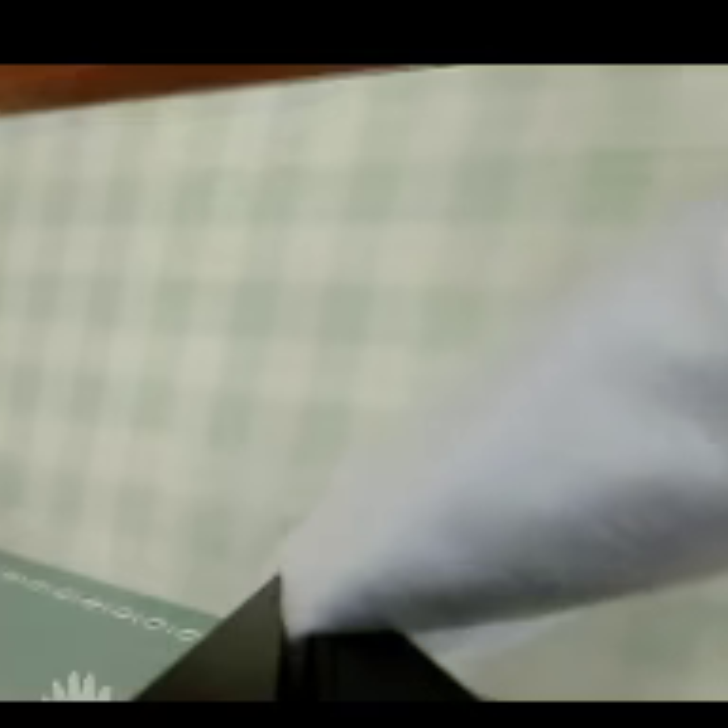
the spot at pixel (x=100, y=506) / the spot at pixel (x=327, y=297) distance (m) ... 0.26
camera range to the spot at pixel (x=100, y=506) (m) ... 0.67
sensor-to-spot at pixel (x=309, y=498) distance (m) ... 0.57
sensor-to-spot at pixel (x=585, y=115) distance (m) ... 0.51
